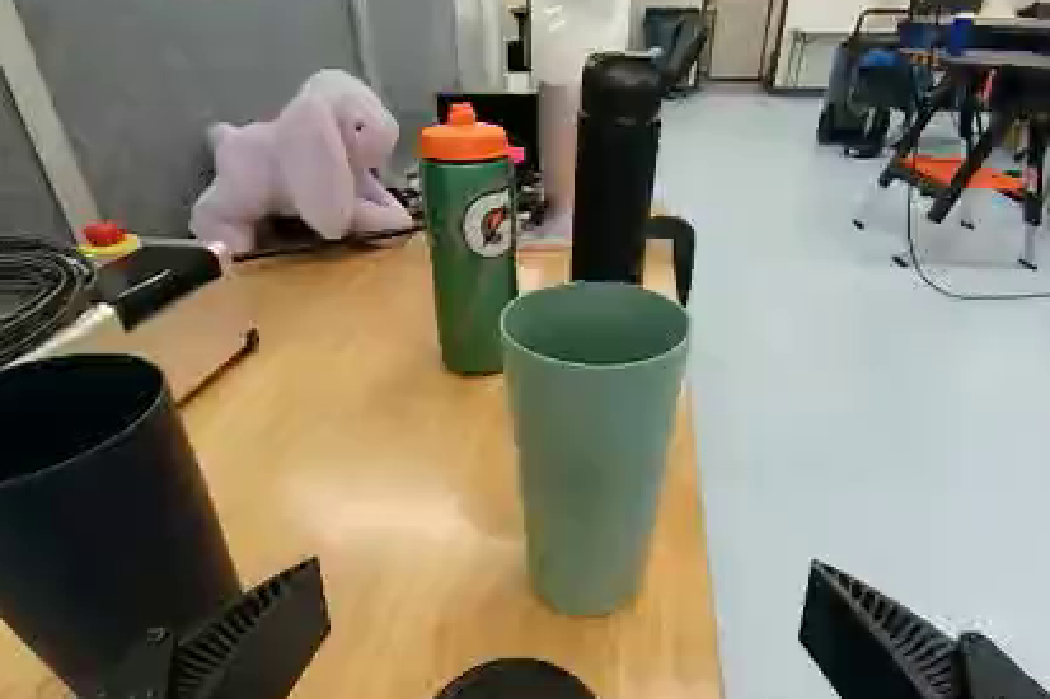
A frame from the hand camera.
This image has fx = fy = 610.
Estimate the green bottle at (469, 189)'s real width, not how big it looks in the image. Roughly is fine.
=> about 0.07 m
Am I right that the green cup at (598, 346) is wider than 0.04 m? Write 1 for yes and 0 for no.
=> 1
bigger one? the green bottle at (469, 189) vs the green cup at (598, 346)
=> the green bottle
